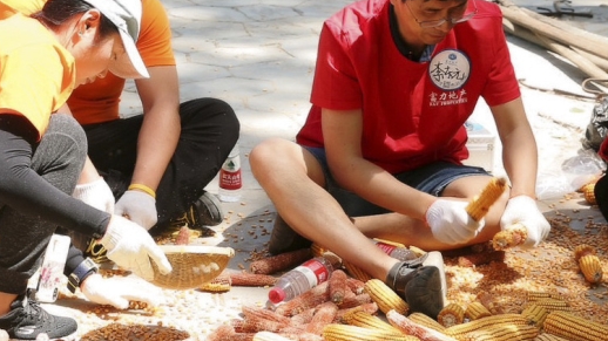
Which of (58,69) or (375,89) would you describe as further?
(375,89)

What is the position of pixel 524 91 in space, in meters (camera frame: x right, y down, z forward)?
(1.18, -0.42, 6.34)

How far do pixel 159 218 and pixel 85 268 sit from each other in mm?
538

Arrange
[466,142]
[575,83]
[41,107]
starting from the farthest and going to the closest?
[575,83] → [466,142] → [41,107]

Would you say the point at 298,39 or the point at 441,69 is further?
the point at 298,39

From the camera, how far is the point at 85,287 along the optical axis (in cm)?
410

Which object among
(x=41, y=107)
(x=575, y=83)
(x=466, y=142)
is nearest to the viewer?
(x=41, y=107)

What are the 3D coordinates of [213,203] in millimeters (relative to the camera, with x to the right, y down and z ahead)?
(-376, 136, 4794)

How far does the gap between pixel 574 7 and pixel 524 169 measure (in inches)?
149

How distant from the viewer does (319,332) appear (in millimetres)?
3680

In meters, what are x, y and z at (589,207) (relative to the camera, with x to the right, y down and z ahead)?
(1.23, 0.16, 5.06)

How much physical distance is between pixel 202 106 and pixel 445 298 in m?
1.51

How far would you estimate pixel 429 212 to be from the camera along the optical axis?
420 cm

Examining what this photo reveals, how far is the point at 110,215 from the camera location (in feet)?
11.4

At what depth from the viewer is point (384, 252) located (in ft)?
14.2

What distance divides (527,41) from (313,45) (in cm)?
130

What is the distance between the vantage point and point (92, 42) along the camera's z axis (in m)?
3.51

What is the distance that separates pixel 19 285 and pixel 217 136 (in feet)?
4.33

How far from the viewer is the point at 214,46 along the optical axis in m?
7.10

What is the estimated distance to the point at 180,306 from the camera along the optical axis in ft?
13.6

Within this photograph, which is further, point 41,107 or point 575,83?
point 575,83

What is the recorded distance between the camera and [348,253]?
4214mm

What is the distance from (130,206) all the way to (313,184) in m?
0.69
